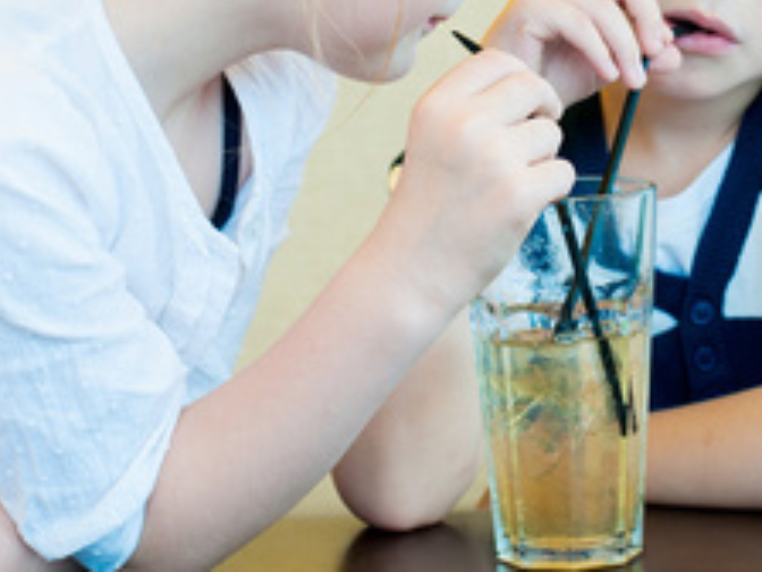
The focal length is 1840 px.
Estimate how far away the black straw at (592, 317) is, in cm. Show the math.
Endpoints: (588, 227), (628, 434)
Physical size: about 9.7 cm
Size in pixels = sqrt((628 - 588)^2 + (434 - 227)^2) = 211 px
Depth = focal length * physical size / size in pixels = 1840 * 9.7 / 211 = 84.6 cm
